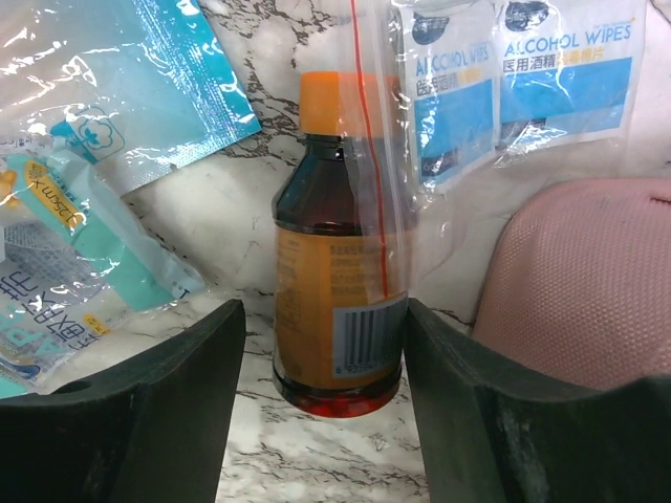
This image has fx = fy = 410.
Are the camera and the point at [416, 125] separated by more than 200 mm?
[1] No [2] Yes

1

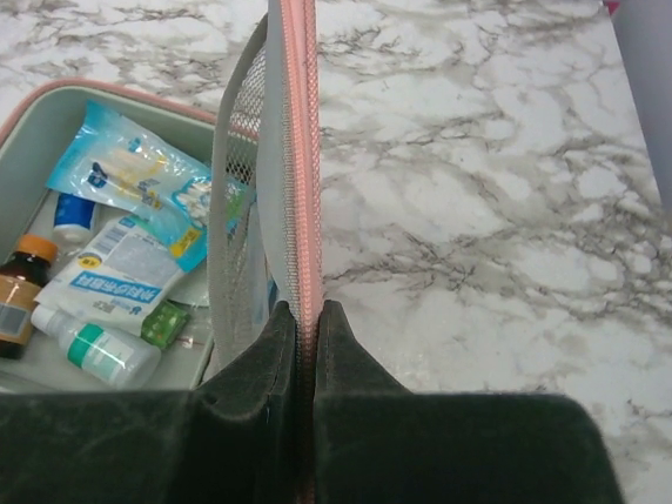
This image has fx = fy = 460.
Are the camera and the point at [385, 259] separated by more than 200 mm?
[1] No [2] Yes

2

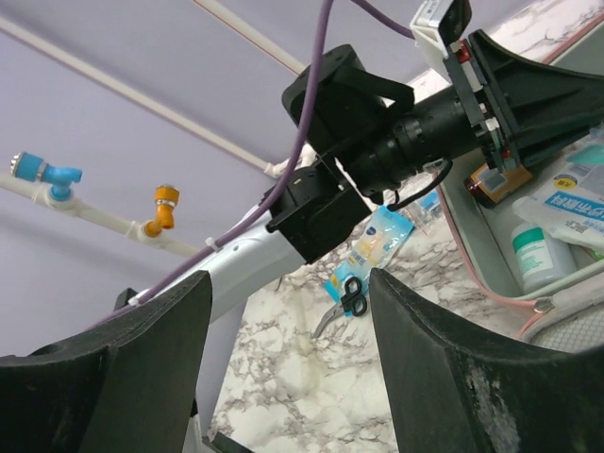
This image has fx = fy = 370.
Are the camera and the point at [243, 393] separated by more than 1400 mm?
[1] Yes [2] No

2

